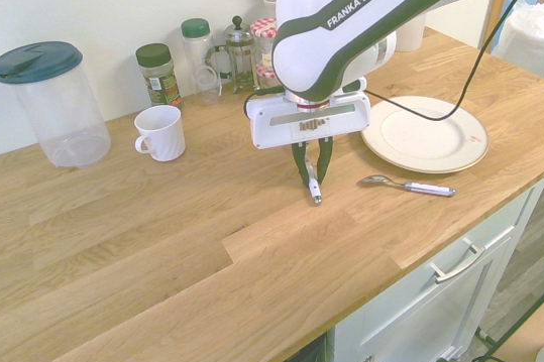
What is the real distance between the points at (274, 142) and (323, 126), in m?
0.085
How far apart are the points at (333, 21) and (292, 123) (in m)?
0.252
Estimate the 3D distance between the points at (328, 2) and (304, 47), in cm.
12.2
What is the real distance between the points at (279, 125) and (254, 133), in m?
0.040
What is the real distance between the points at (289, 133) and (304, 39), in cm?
23.2
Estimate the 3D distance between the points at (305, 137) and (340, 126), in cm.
6.2
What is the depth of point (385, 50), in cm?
50.7
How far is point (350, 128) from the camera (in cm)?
66.2
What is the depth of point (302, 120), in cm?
63.1
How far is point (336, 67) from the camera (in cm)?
42.5
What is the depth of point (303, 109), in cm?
61.3
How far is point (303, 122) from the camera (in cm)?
63.3
